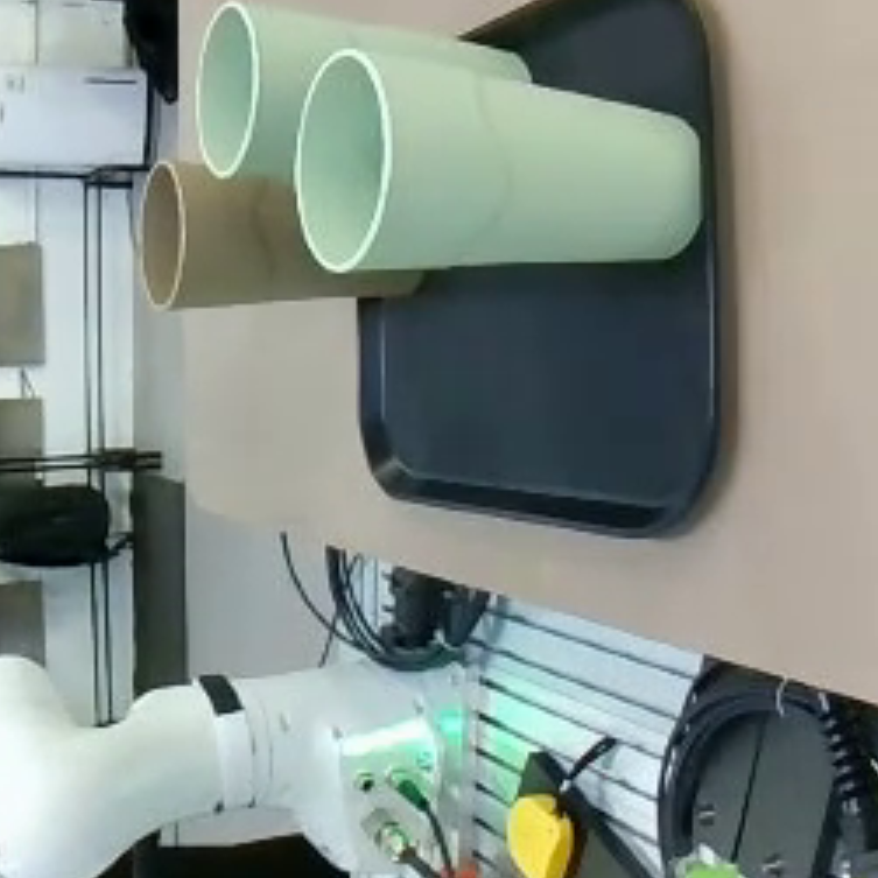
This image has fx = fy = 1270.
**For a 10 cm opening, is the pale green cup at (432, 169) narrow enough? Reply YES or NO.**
YES

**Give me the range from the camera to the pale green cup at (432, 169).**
That's 44.5 cm.

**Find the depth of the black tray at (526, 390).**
Looks like 65.7 cm.

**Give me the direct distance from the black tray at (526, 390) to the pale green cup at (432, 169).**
Around 23.0 cm, point to point.

